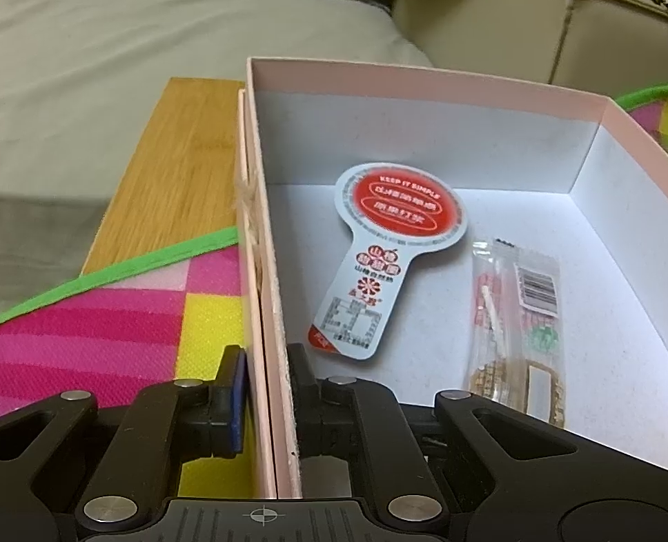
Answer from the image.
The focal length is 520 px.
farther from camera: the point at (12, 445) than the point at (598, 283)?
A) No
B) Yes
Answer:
A) No
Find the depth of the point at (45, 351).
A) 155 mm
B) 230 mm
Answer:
A) 155 mm
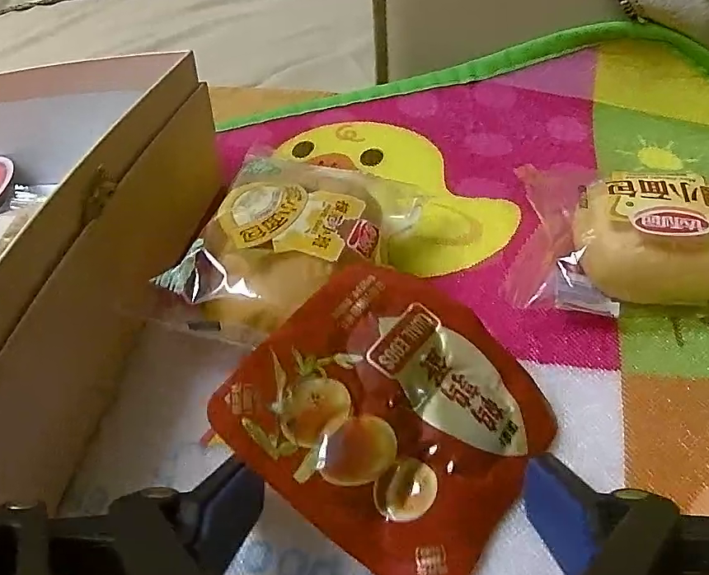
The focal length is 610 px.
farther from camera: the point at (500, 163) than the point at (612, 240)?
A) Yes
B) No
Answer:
A) Yes
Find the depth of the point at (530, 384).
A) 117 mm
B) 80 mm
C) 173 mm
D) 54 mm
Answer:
C) 173 mm
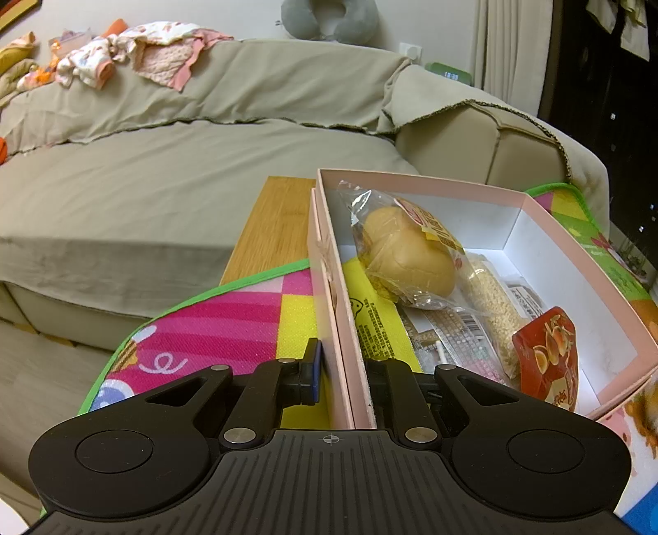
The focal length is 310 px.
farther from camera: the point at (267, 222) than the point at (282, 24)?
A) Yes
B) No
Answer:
B) No
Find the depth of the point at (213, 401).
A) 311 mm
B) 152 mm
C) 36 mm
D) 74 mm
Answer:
D) 74 mm
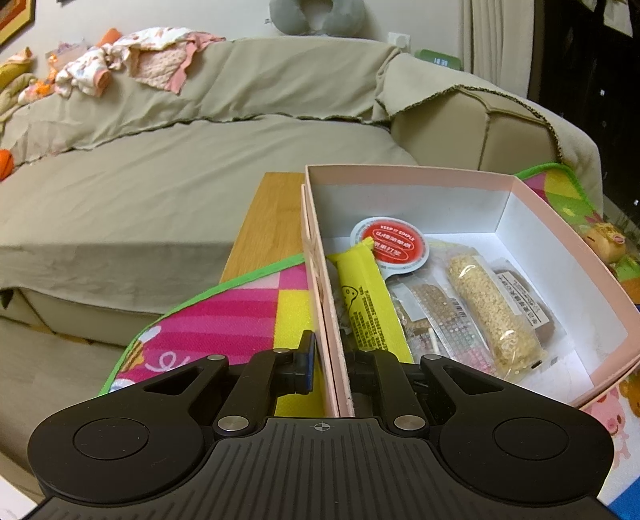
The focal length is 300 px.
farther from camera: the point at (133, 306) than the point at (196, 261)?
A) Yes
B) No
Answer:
A) Yes
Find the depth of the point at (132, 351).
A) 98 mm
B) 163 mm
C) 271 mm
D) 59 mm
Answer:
B) 163 mm
